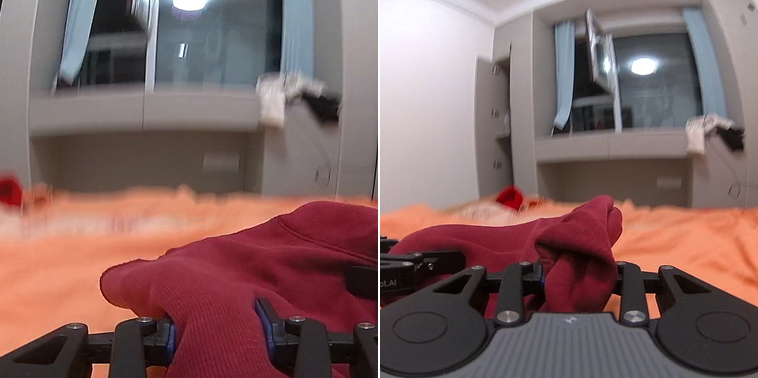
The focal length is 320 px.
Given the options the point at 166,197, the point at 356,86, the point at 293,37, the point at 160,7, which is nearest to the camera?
the point at 166,197

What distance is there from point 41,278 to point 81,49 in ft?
6.350

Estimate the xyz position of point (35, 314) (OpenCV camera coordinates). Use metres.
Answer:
(-0.185, 0.140, 0.322)

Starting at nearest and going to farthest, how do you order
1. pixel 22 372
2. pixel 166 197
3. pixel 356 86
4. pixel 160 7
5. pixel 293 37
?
1. pixel 22 372
2. pixel 166 197
3. pixel 356 86
4. pixel 293 37
5. pixel 160 7

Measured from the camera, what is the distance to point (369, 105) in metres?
1.669

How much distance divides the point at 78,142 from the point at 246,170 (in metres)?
1.227

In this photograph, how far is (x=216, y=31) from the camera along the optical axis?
2.391m

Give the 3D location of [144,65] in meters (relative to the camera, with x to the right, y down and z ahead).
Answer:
(-0.363, -0.969, 2.345)

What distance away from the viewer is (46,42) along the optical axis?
5.762 ft

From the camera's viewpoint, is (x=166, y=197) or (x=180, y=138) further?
(x=180, y=138)

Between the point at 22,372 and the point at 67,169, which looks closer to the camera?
the point at 22,372

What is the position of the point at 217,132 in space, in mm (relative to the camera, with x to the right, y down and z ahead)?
(194, -401, 2231)

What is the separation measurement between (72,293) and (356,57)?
1947mm

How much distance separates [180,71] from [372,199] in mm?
1713

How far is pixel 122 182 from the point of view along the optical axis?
89.27 inches

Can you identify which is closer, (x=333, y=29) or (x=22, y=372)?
(x=22, y=372)

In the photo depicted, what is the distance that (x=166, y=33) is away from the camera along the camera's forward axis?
2.359 m

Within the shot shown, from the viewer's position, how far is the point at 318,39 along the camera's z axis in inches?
76.13

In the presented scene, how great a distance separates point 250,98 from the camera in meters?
1.680

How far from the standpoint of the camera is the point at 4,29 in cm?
155.0

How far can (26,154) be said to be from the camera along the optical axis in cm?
170.1

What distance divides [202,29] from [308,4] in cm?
86.6

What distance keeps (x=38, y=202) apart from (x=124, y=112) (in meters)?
0.747
